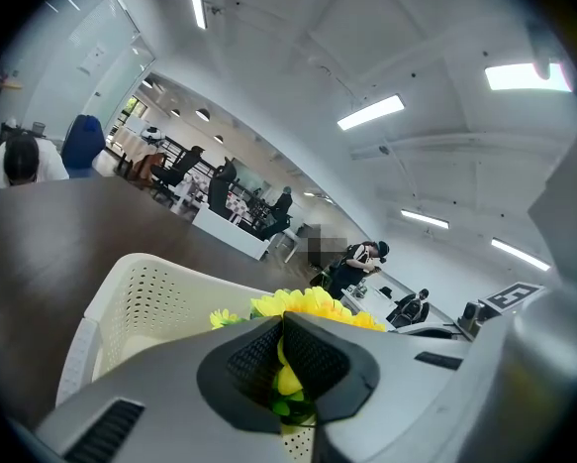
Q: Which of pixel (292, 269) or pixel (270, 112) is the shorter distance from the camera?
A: Pixel (270, 112)
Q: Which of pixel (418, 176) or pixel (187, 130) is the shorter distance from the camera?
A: Pixel (418, 176)
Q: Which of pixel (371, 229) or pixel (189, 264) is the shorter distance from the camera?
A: Pixel (189, 264)
